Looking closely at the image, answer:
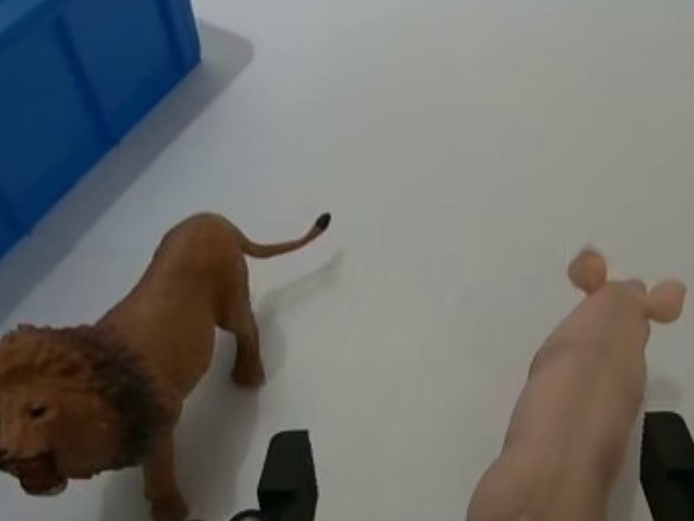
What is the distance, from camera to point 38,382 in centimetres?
16.3

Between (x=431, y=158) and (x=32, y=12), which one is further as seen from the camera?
(x=431, y=158)

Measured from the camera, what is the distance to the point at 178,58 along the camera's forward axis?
1.048ft

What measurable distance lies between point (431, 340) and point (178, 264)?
3.21 inches

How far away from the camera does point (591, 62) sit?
322 millimetres

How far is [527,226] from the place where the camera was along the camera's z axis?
0.879 ft

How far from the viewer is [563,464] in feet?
0.558

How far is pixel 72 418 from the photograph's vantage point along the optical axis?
0.163 meters

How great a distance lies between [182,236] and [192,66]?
0.143 m

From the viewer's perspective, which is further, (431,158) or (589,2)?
(589,2)

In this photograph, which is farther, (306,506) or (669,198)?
(669,198)

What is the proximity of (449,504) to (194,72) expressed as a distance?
20.6 cm

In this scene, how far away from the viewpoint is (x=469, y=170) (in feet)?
0.939

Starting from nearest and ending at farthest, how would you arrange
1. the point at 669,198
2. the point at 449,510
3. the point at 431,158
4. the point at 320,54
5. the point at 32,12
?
the point at 449,510, the point at 32,12, the point at 669,198, the point at 431,158, the point at 320,54

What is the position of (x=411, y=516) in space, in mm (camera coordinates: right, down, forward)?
(17, 67, 208)

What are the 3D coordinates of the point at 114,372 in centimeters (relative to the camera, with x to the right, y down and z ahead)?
(-4.7, 2.3, 17.1)

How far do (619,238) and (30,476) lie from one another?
0.190 meters

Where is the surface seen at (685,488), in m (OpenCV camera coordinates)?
(0.066, 0.045, 0.148)

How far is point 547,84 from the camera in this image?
1.031 feet

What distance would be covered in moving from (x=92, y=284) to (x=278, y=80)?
0.373 feet

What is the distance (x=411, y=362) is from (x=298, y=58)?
155mm

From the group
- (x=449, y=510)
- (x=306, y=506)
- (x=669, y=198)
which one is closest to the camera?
(x=306, y=506)

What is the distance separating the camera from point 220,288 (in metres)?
0.214
